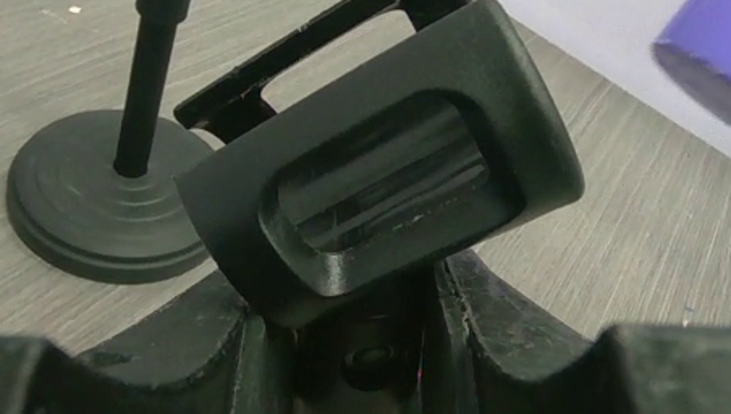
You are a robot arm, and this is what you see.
Between the spot at pixel (39, 361) and the open clip located at (380, 167), which is at greater depth? Tell me briefly.
Answer:
The open clip located at (380, 167).
Between the spot at pixel (92, 228) and the spot at pixel (416, 101), which is at greater depth? Tell me briefly.
Answer:
The spot at pixel (92, 228).
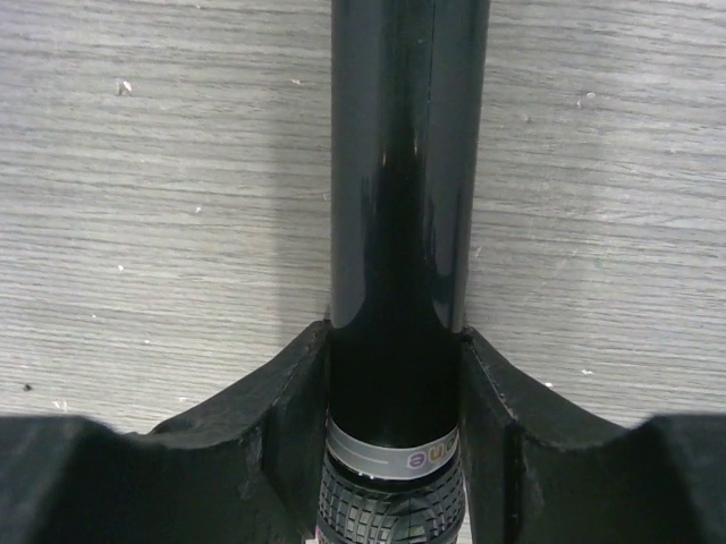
Between the black microphone located at (405, 171) and the spot at pixel (576, 439), which is at greater depth? Tell me briefly.
Answer:
The black microphone located at (405, 171).
Between the spot at pixel (368, 279) and the spot at pixel (220, 197), which is at greater depth? Tell me briefly.
Answer:
The spot at pixel (220, 197).
